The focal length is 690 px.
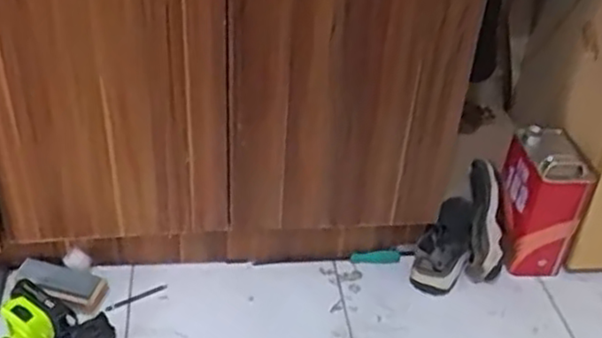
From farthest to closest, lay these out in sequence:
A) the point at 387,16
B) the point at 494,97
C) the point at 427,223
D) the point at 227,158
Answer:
the point at 494,97, the point at 427,223, the point at 227,158, the point at 387,16

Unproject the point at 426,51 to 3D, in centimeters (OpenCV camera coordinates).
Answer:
(19.3, -18.1, 108.1)

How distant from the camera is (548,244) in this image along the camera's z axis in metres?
1.367

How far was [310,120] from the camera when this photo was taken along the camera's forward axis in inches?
44.77

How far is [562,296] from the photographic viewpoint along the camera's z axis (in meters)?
1.327

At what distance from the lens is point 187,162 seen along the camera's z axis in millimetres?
1169

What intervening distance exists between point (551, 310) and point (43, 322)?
0.895 m

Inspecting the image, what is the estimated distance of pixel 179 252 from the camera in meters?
1.294

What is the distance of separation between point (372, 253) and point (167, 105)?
0.512m

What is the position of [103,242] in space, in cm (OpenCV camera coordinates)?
(-36.8, 13.8, 127.4)

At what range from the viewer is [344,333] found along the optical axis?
1.222 meters

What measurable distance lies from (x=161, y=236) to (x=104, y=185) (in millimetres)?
152

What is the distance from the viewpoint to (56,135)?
3.598 feet

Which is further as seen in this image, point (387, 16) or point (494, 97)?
point (494, 97)

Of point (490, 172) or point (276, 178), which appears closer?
point (276, 178)

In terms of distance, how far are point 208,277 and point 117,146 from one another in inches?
12.61

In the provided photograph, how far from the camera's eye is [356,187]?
4.085ft

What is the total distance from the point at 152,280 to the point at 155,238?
0.078 m

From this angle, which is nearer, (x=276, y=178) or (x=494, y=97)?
(x=276, y=178)

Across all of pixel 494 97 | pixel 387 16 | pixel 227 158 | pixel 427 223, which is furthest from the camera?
pixel 494 97

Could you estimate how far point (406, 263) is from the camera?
135.0 centimetres

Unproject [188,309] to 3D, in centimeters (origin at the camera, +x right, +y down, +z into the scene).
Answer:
(-20.2, 25.1, 123.5)

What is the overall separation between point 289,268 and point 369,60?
457 mm
